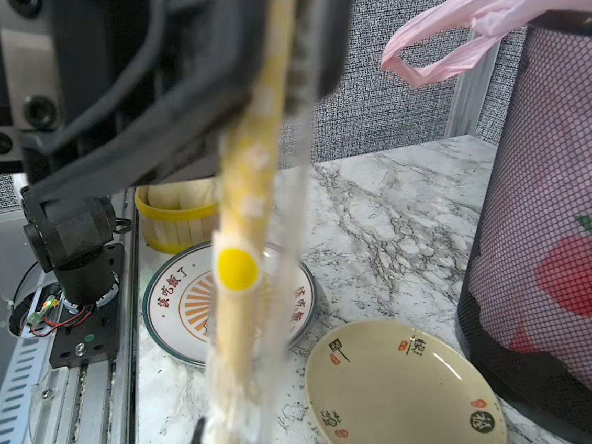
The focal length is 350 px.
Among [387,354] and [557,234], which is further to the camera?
[387,354]

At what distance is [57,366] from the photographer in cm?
32.6

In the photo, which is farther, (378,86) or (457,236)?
(378,86)

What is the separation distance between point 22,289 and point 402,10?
801 mm

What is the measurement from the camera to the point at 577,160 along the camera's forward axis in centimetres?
24.9

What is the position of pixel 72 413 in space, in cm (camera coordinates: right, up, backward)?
(-21.4, -17.2, -29.3)

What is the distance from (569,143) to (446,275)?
0.252 m

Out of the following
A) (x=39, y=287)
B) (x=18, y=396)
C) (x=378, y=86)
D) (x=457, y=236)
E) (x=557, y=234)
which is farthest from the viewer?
(x=378, y=86)

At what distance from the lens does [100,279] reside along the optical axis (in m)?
0.385

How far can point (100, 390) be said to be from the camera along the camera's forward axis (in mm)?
316

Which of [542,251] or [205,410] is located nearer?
[542,251]

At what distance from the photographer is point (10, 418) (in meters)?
0.279

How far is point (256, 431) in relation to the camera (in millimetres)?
62

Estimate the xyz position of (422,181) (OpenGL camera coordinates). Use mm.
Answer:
(214, 65, -693)

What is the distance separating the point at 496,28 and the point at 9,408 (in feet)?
1.559

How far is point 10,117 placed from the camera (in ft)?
0.277

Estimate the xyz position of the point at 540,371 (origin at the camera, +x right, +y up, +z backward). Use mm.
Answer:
(184, -109, -314)

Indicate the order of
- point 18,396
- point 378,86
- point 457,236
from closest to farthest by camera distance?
point 18,396, point 457,236, point 378,86

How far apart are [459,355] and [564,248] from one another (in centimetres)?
13.7

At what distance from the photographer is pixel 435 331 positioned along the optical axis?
1.329ft

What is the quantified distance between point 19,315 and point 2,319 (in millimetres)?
22

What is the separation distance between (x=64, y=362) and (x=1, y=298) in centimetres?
17.5

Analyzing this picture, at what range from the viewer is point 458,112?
2.890 feet
